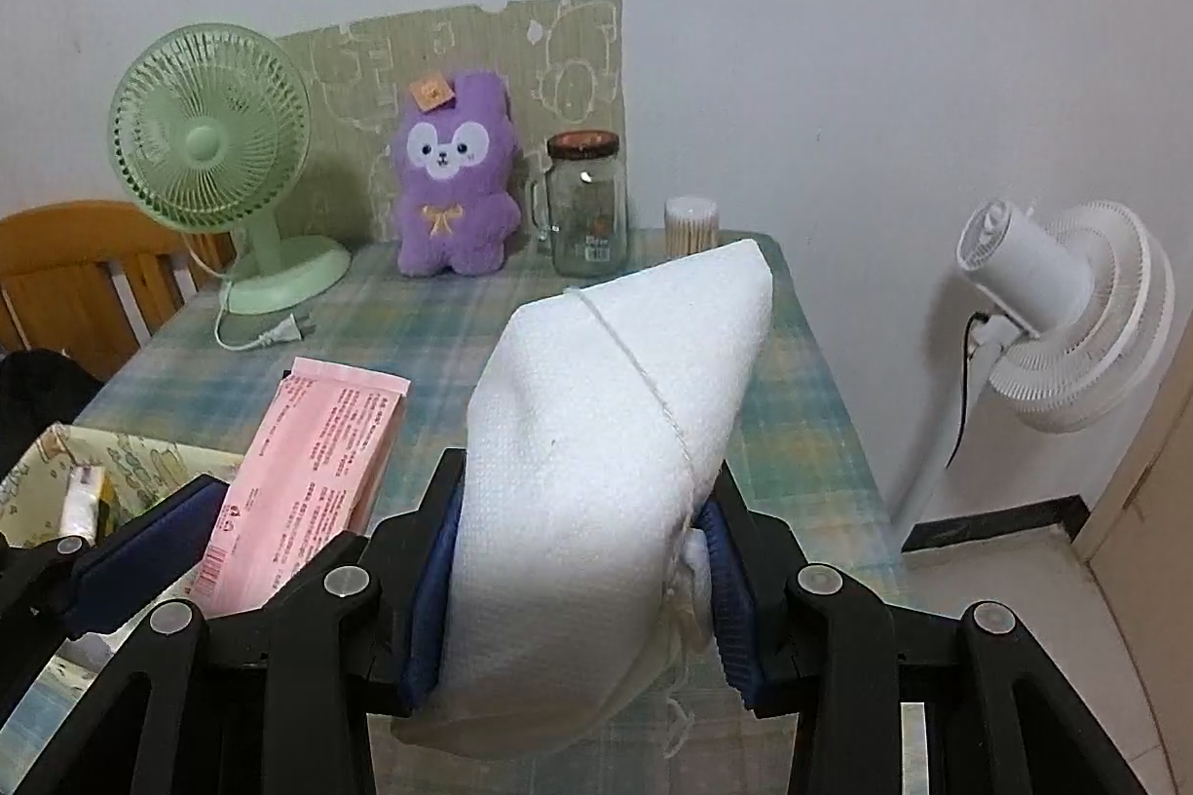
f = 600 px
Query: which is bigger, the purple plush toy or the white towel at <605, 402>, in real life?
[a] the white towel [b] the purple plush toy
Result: [b]
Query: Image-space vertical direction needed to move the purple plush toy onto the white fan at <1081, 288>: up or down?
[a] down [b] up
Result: [a]
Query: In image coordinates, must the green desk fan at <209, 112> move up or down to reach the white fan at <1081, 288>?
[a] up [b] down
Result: [b]
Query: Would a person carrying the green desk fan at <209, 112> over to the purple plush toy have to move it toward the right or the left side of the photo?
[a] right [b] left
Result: [a]
